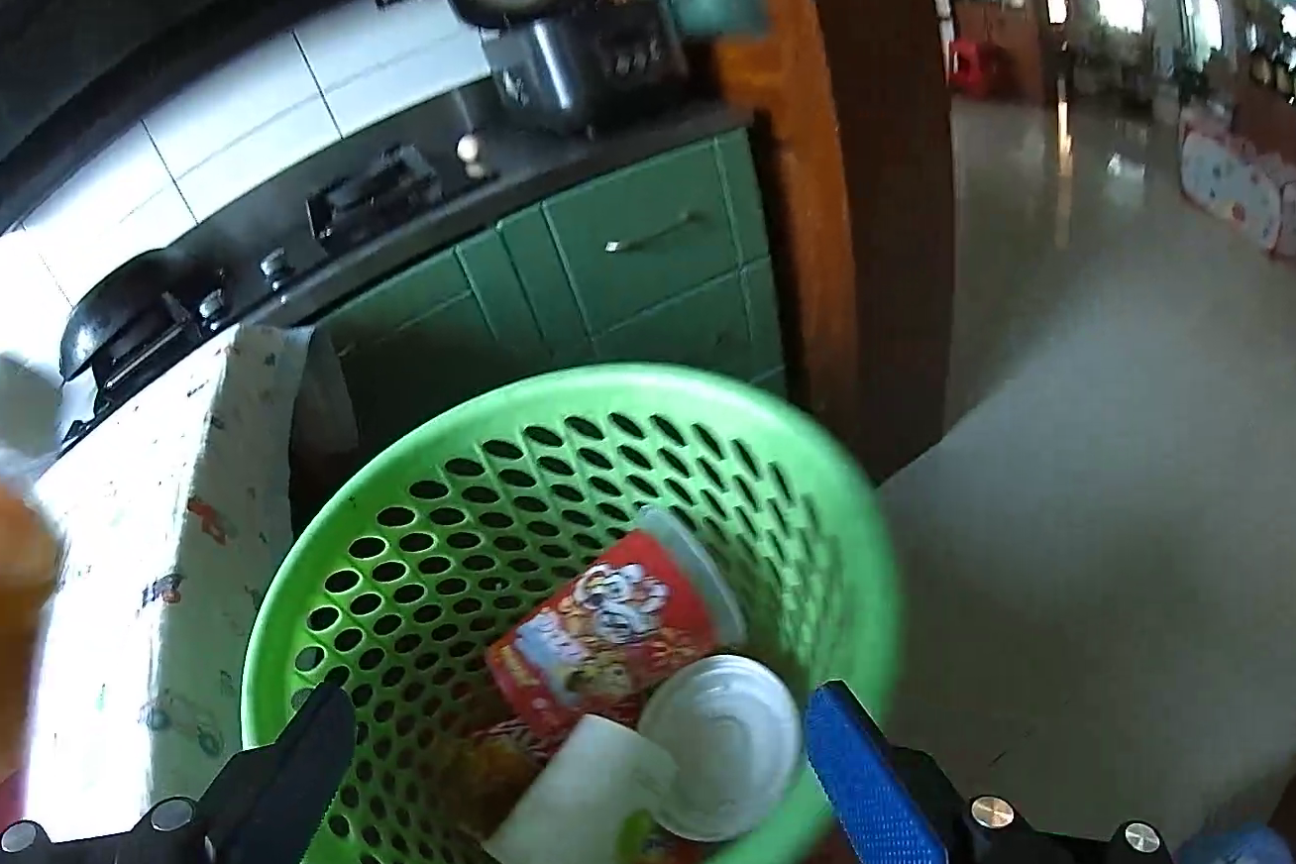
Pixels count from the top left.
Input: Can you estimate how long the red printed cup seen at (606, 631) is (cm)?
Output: 12.7 centimetres.
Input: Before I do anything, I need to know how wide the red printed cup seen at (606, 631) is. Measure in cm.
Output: 6.7 centimetres.
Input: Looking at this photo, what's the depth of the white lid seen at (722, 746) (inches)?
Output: 11.0 inches.
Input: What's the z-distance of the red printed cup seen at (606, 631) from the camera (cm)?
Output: 28.8 centimetres.
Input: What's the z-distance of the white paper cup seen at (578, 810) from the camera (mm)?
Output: 251 millimetres.
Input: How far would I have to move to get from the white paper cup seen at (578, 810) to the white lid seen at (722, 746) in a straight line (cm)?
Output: 7.8 centimetres.
